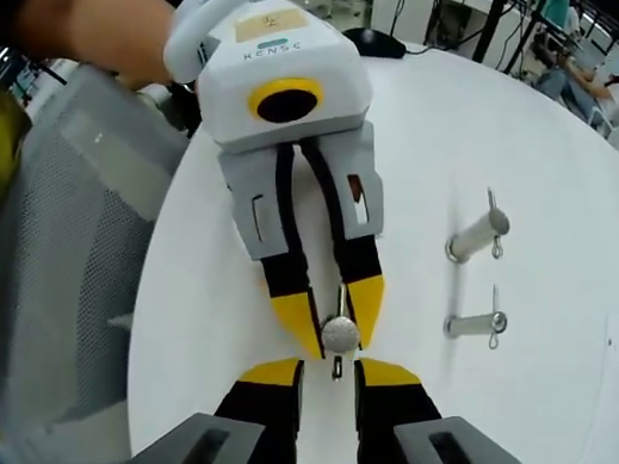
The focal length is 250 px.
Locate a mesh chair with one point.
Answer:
[59,259]

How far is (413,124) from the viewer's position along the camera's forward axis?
0.809 feet

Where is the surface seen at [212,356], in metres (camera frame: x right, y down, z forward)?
(-0.077, 0.096, 0.171)

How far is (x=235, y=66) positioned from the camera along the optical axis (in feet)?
0.21

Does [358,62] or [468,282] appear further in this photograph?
[468,282]

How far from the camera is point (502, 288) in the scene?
0.17 metres

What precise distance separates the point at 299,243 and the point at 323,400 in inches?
4.61

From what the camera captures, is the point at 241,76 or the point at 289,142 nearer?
the point at 241,76

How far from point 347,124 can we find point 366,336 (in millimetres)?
116

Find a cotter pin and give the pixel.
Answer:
(338, 366)

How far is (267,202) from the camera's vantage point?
0.433ft

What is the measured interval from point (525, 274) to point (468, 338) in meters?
0.09

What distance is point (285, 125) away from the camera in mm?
107

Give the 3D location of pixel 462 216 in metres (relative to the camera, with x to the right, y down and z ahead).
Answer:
(0.140, -0.016, 0.203)

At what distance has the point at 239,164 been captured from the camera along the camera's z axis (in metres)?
0.13

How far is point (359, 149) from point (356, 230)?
43mm

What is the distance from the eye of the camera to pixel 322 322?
6.95 inches

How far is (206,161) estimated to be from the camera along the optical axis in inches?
9.52
